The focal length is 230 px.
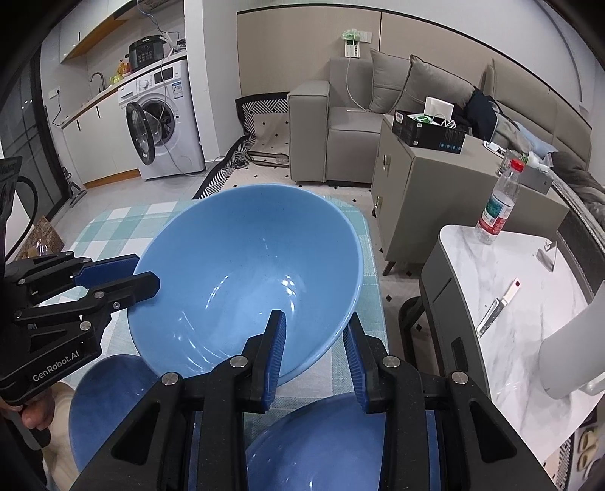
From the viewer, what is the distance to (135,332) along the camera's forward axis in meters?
0.110

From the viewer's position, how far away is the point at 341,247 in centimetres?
15.7

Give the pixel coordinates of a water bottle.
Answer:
(499, 204)

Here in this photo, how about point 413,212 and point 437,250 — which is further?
point 413,212

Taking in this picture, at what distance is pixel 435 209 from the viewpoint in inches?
21.96

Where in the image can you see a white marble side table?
[529, 302]

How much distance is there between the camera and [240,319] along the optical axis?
18.7cm

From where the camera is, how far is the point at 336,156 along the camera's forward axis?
42.81 inches

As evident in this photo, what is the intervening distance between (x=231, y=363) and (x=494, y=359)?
1.390 ft

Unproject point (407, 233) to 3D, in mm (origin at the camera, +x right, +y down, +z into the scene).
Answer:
(278, -81, 642)

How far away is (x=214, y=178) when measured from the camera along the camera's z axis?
4.325ft

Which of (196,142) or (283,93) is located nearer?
(196,142)

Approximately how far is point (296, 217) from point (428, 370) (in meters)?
0.675

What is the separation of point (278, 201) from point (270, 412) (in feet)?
0.650

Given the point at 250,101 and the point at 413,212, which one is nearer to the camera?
the point at 413,212

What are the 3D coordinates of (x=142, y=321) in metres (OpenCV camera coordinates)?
(-0.116, 0.041, 0.123)

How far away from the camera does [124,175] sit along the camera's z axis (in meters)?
1.476

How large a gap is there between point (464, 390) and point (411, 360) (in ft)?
2.223

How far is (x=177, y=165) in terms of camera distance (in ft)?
4.387
